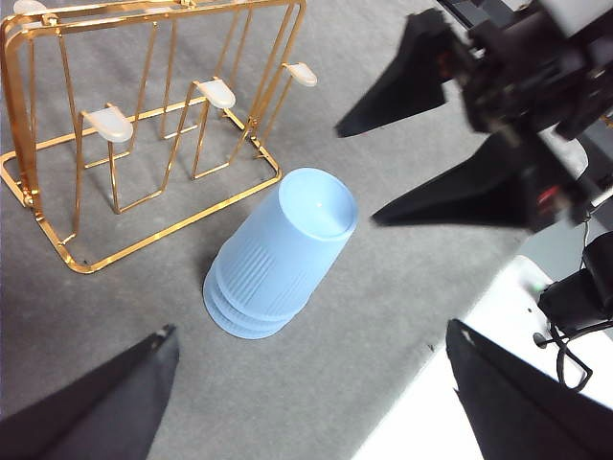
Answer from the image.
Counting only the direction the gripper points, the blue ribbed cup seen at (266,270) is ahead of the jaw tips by 16.3 centimetres.
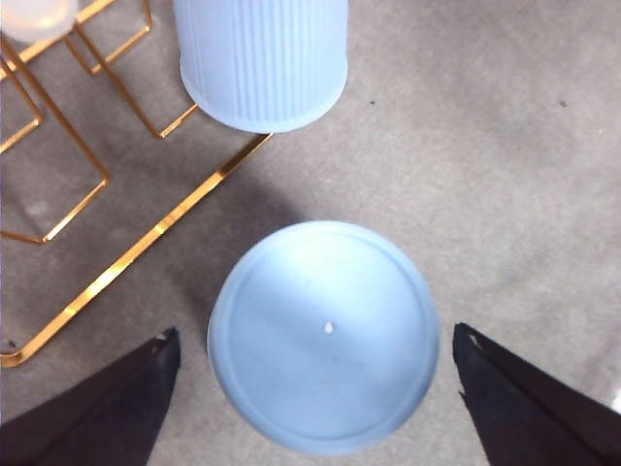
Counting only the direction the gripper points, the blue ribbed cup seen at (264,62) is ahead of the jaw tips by 8.4 centimetres.
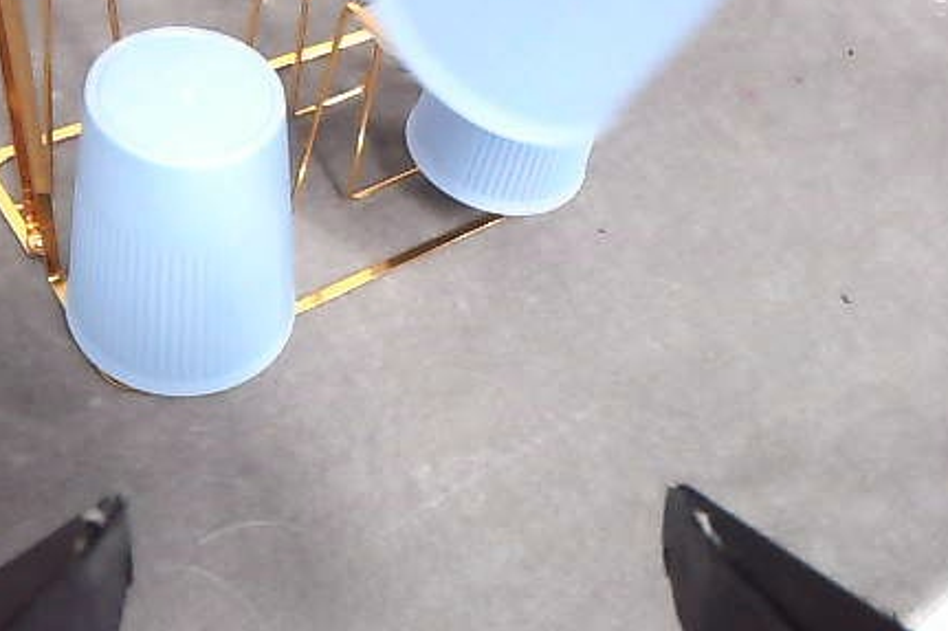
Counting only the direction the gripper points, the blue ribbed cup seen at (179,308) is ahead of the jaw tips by 19.1 centimetres.
